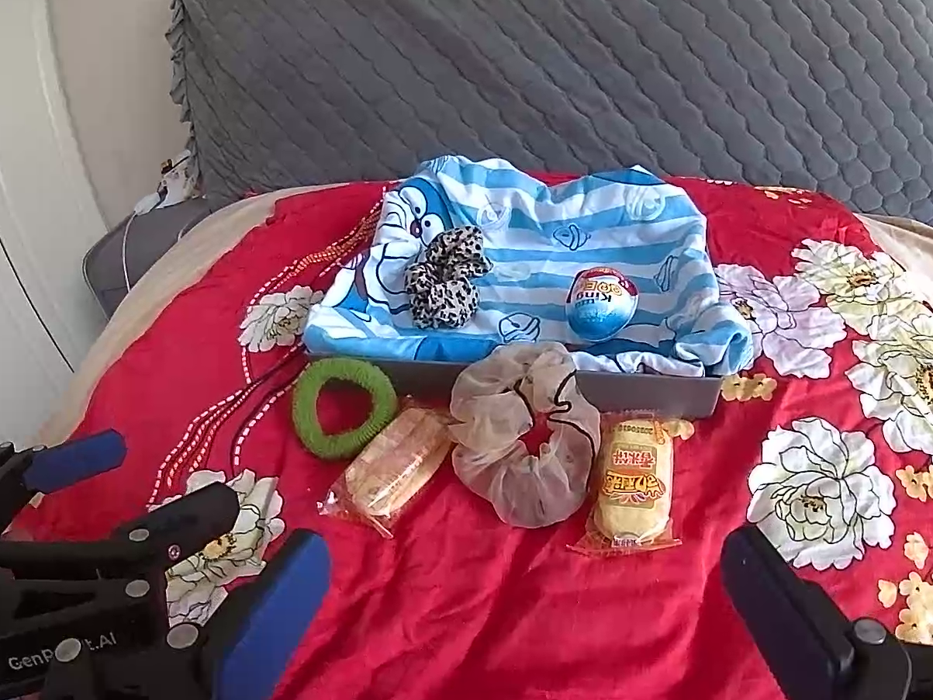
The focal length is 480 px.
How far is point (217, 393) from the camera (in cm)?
34.7
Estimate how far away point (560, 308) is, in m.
0.392
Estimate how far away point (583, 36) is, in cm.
52.6
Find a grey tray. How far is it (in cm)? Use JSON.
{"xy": [649, 386], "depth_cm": 29.5}
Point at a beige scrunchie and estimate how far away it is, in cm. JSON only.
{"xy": [525, 433], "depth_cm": 27.6}
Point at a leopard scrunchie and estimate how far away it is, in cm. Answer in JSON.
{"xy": [444, 287], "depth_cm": 37.6}
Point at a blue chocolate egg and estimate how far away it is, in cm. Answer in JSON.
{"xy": [599, 306], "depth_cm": 33.2}
